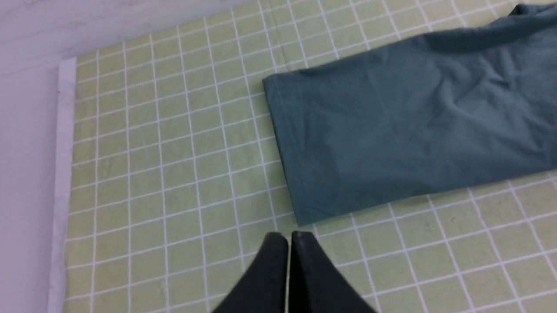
the spot at x=135, y=282 camera depth: 48.9 centimetres
camera-to-spot at x=23, y=188 distance: 58.3 centimetres
distance from camera to the spot at x=10, y=118: 65.1 centimetres
distance between the spot at x=58, y=211 and the spot at x=135, y=282: 16.6 centimetres
camera range to the spot at x=36, y=201: 56.9 centimetres
